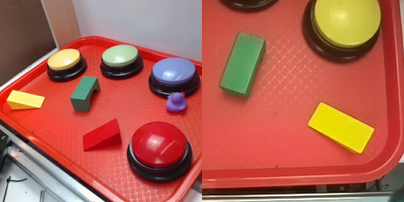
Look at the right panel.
<question>Okay, and how long is the yellow wedge at pixel (341, 126)?
A: 65 millimetres
B: 35 millimetres</question>
<answer>A</answer>
<question>How far away from the viewer does the red tray at pixel (278, 155) sit?
A: 446 millimetres
B: 306 millimetres</question>
<answer>B</answer>
<question>Exceeds 10 millimetres in width: the yellow wedge at pixel (341, 126)?
A: Yes
B: No</question>
<answer>A</answer>
<question>Estimate, in the real 3D scene, the distance from the yellow button at pixel (343, 15) to the yellow wedge at pixel (341, 126).
A: 116 millimetres
B: 44 millimetres
C: 72 millimetres
D: 28 millimetres</question>
<answer>A</answer>
